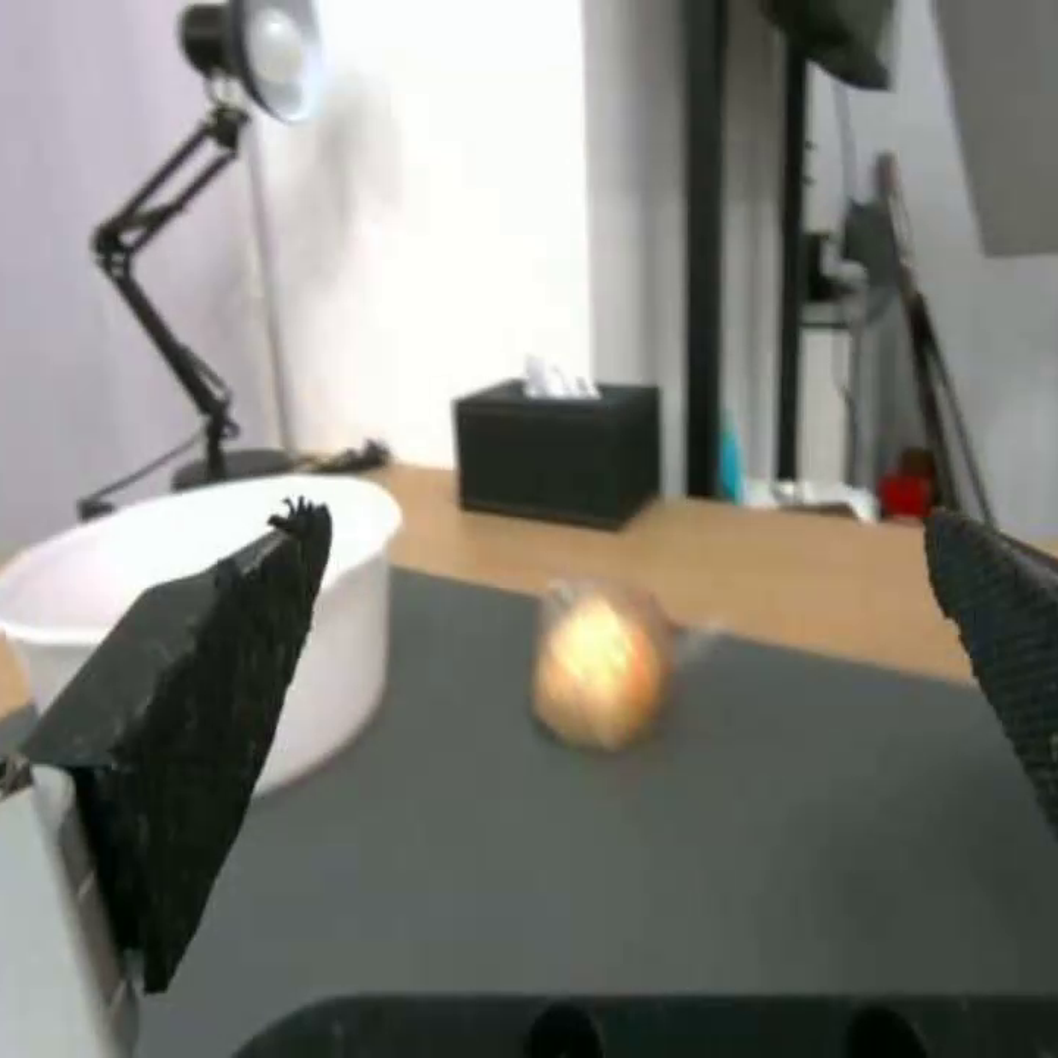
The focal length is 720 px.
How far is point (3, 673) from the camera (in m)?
0.558
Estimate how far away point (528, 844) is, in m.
0.369
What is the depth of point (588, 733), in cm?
41.8
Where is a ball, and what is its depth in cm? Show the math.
Pixel: (598, 664)
Edges: (535, 657), (671, 676)
Apparent size = sqrt((671 - 535)^2 + (676 - 657)^2) = 137 px
Real size: about 8.2 cm
Depth = focal length * real size / apparent size = 720 * 8.2 / 137 = 43.1 cm
